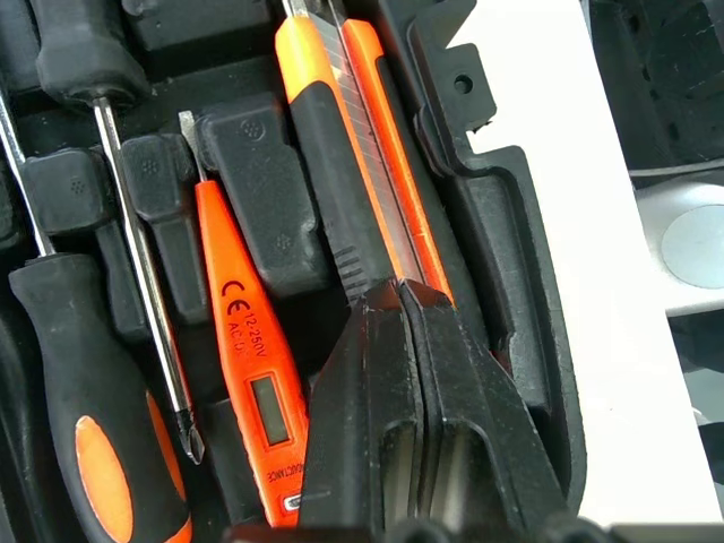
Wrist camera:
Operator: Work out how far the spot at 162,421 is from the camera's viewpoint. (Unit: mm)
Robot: 110 millimetres
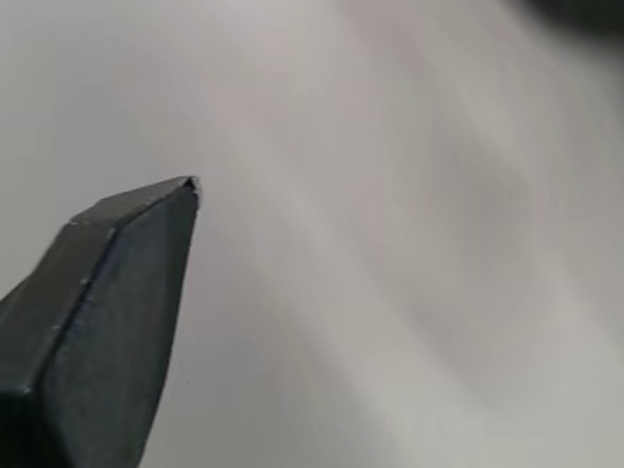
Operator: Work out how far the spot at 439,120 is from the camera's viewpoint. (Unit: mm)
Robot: 143 millimetres
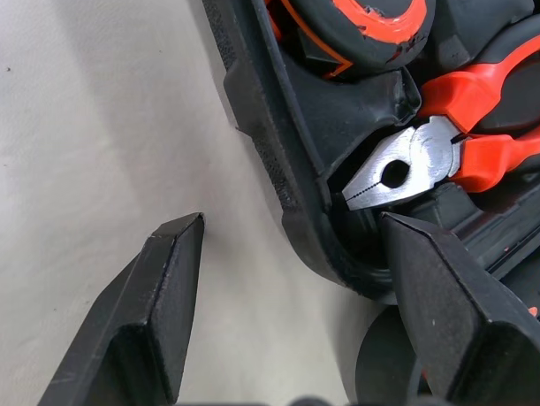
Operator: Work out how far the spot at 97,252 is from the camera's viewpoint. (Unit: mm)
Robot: 93 millimetres
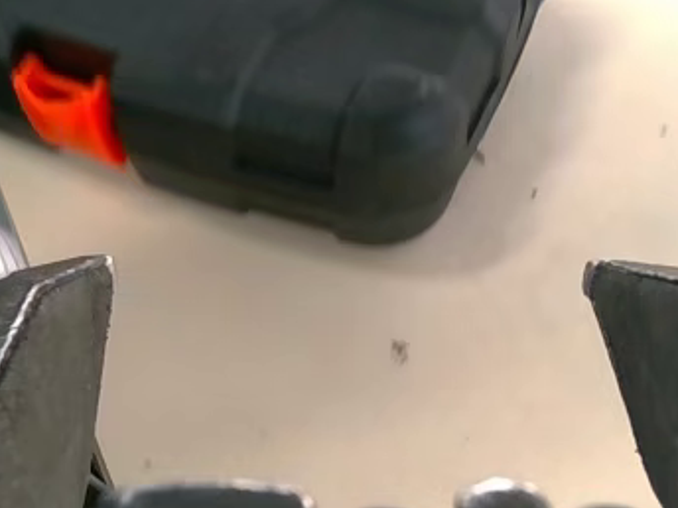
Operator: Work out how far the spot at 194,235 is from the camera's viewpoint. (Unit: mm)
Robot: 253 millimetres
